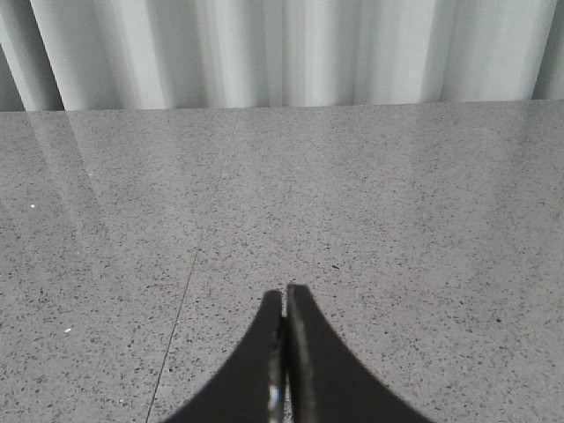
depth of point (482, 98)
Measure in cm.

67 cm

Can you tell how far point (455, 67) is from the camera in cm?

66 cm

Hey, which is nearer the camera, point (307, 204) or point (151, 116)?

point (307, 204)

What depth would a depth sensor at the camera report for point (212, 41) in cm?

65 cm

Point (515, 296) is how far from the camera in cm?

34 cm

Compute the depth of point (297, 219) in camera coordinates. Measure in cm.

43 cm

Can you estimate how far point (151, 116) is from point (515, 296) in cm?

54 cm

